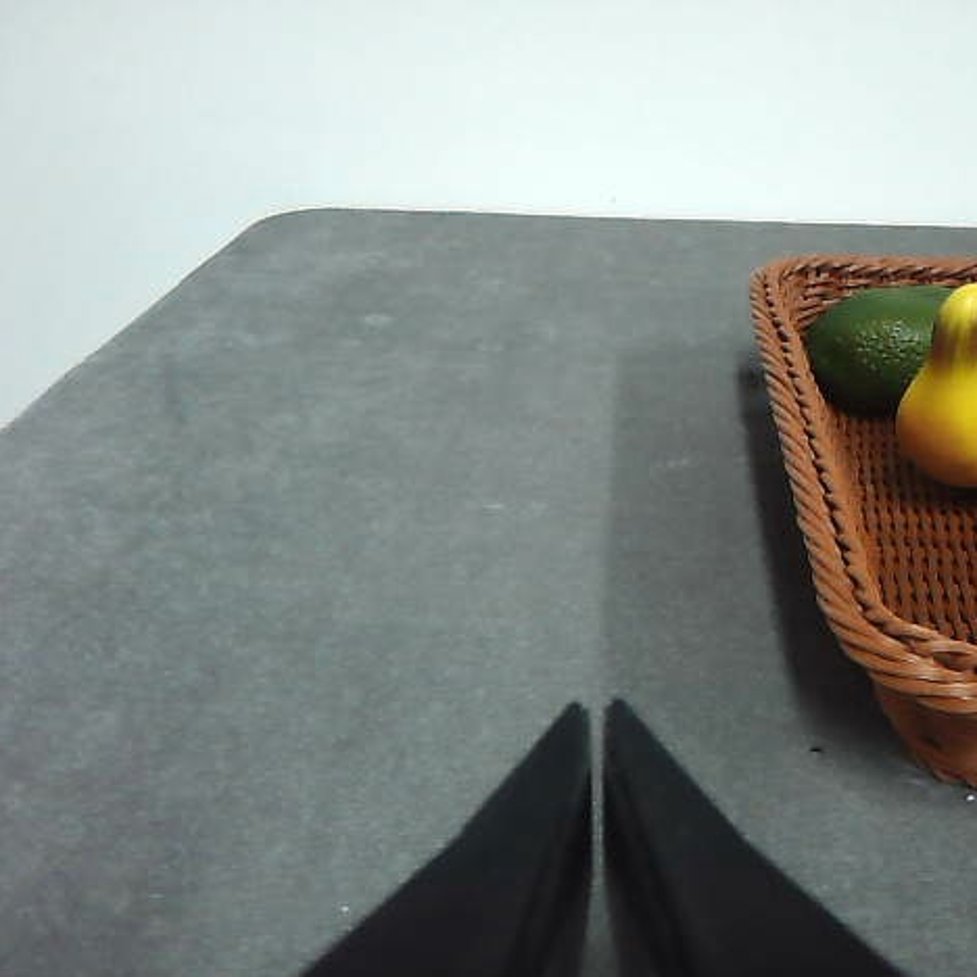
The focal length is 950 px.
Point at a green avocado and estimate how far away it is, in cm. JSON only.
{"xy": [867, 343], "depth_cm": 40.4}
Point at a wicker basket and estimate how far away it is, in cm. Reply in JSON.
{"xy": [913, 558], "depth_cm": 33.5}
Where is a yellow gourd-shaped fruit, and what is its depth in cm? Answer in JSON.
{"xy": [969, 416], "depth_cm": 31.9}
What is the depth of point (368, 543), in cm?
35.4
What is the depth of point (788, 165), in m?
0.684
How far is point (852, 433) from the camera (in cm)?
41.3
